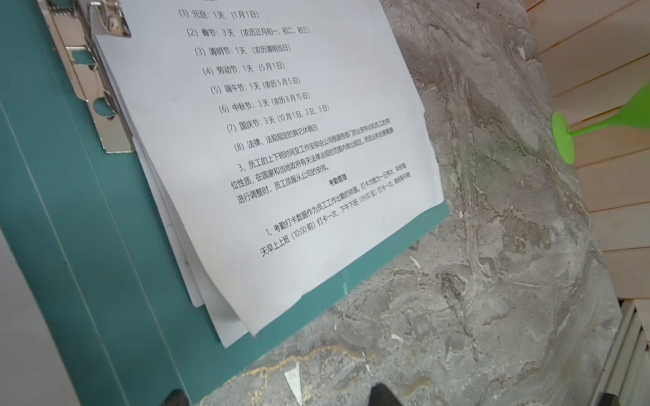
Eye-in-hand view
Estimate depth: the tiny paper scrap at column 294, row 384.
6.0 inches.
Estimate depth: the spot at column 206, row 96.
5.9 inches.
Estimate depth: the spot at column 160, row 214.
4.9 inches.
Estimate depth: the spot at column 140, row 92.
5.1 inches.
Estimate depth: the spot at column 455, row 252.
10.7 inches.
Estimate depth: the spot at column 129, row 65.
5.1 inches.
